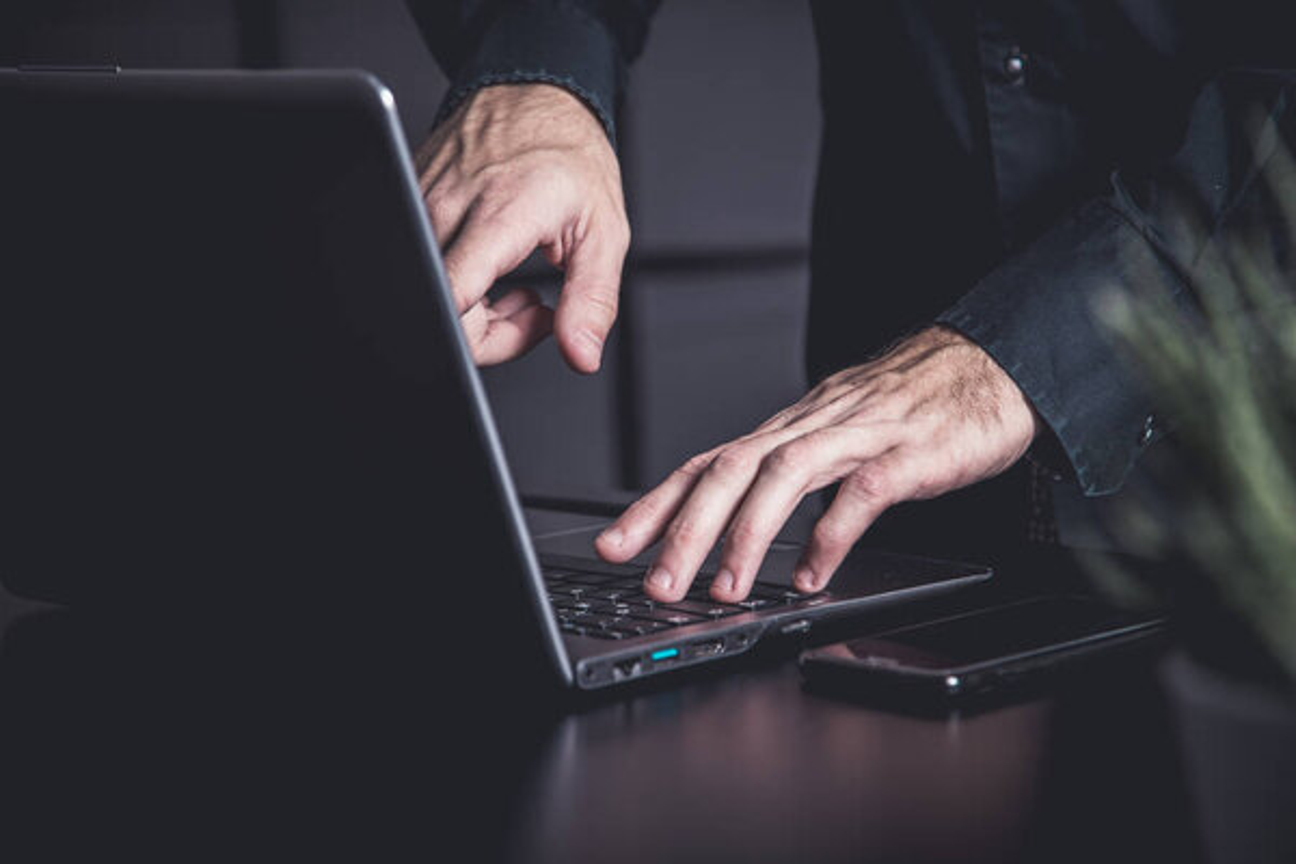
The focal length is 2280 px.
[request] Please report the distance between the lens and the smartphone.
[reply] That's 0.80 m.
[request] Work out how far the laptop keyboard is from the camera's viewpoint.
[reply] Approximately 0.85 m.
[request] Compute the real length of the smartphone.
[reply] Estimated 0.13 m.
